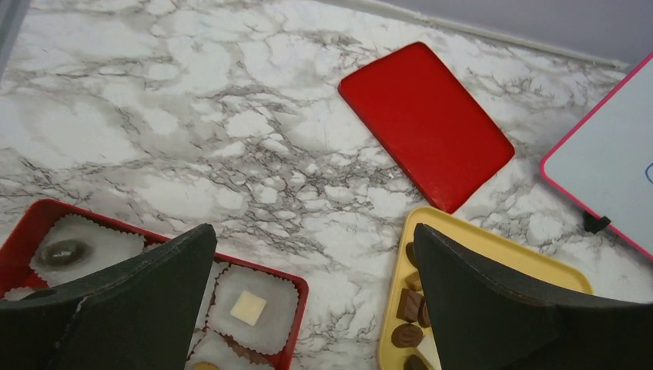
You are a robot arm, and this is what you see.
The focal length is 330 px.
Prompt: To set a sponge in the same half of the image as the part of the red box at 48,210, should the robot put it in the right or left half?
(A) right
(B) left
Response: B

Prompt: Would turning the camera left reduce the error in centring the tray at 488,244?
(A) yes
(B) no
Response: B

